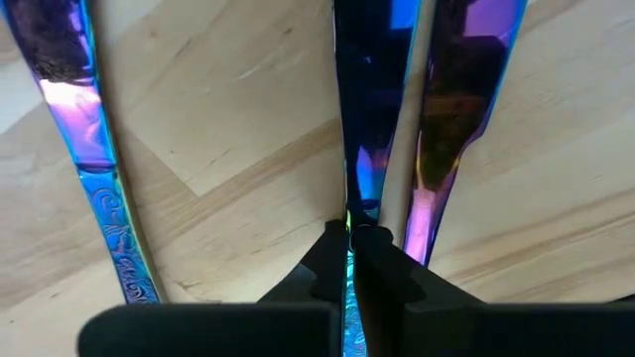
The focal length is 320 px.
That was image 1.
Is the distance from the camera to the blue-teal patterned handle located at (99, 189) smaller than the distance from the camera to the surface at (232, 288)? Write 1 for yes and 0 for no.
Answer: 1
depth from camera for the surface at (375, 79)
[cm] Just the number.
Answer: 8.0
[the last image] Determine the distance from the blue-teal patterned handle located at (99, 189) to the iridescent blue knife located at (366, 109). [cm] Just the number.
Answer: 8.0
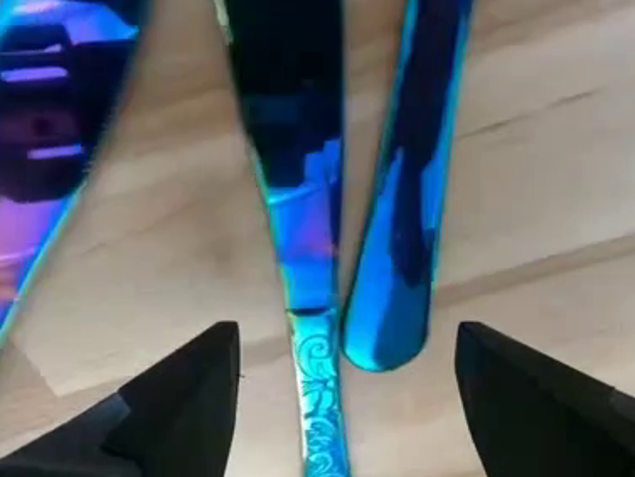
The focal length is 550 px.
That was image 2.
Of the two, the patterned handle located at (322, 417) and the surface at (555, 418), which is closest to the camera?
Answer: surface at (555, 418)
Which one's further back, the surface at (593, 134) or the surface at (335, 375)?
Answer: surface at (335, 375)
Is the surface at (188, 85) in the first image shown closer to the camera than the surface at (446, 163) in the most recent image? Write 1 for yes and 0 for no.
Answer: 1
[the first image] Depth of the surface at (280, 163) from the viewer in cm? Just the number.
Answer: 9.3
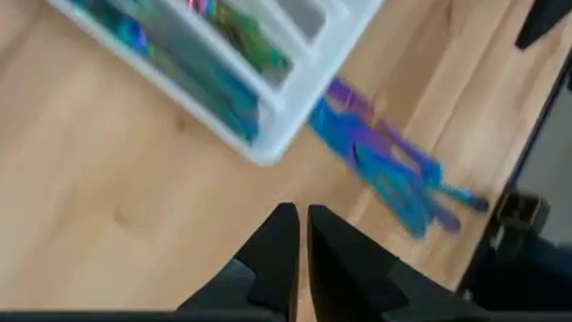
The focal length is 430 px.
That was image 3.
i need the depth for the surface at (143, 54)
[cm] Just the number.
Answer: 33.4
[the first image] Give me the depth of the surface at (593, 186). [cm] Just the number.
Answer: 10.2
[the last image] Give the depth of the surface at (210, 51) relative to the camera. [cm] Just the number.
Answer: 34.7
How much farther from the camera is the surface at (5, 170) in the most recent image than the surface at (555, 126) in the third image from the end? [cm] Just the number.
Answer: 21.4
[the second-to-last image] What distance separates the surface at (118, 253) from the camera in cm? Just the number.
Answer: 10.9
